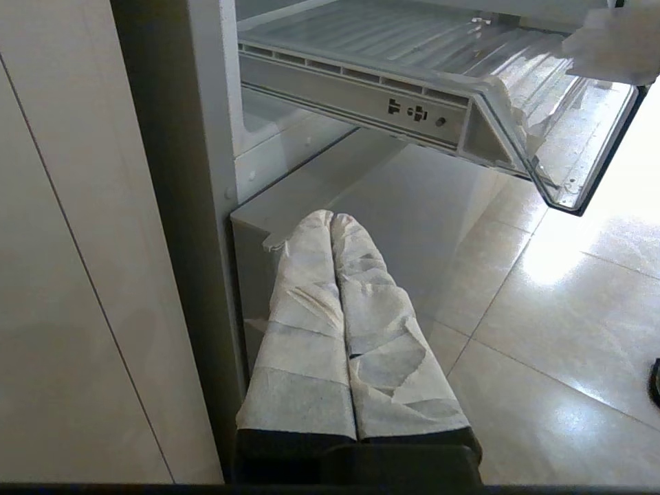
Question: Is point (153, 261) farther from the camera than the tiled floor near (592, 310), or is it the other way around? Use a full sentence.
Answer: Between point (153, 261) and the tiled floor near (592, 310), the more distant from the lens is the tiled floor near (592, 310).

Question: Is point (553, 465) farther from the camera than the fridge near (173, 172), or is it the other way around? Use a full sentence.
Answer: Between point (553, 465) and the fridge near (173, 172), the more distant from the lens is point (553, 465).

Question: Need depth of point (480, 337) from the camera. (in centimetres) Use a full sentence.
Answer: The z-distance from the camera to point (480, 337) is 133.4 centimetres.

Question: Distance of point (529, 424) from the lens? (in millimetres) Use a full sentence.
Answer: Relative to the camera, point (529, 424) sits at a depth of 1175 millimetres.

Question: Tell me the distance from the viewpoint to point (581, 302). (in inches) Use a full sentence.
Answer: The distance from the camera to point (581, 302) is 58.8 inches.

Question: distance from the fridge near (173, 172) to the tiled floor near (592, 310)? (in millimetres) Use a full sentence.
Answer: Going straight from the fridge near (173, 172) to the tiled floor near (592, 310) covers 1483 millimetres.

